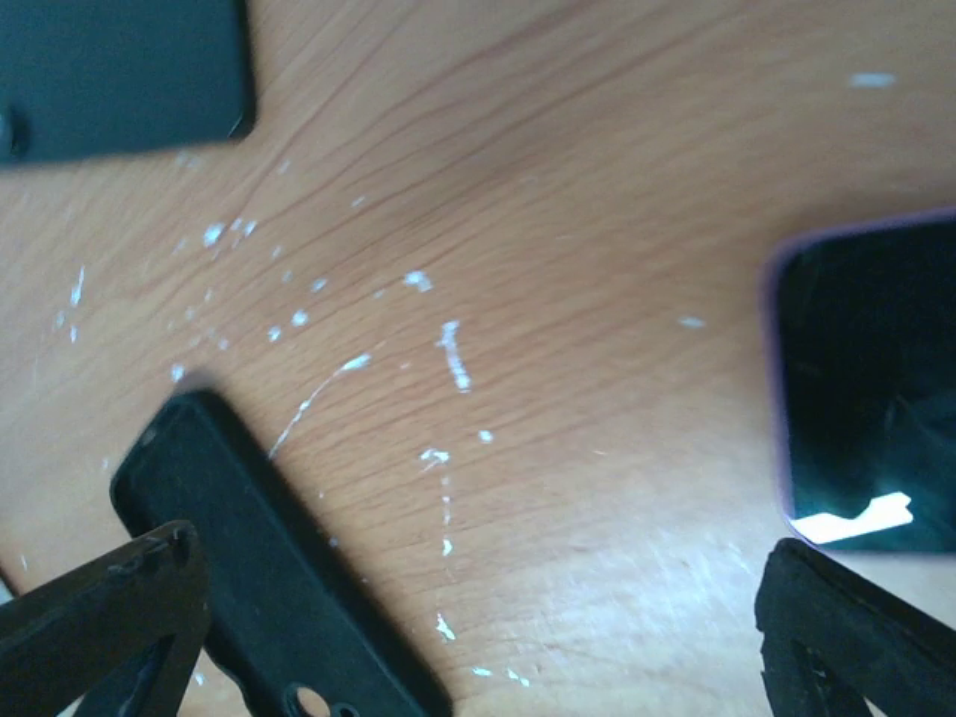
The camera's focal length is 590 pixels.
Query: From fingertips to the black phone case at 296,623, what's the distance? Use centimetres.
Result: 14.5
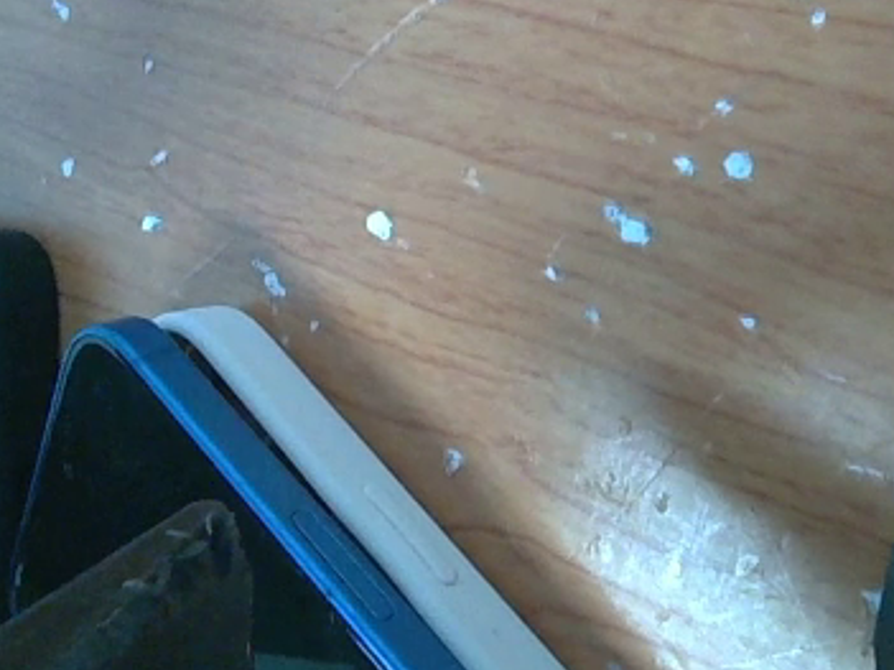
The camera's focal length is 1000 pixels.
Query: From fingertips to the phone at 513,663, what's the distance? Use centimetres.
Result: 3.2
